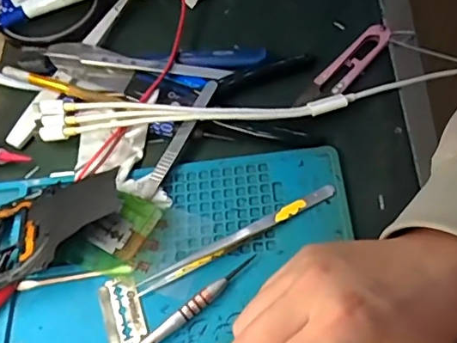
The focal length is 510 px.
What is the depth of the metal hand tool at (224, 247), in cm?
31.8
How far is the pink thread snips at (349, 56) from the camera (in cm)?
37.5
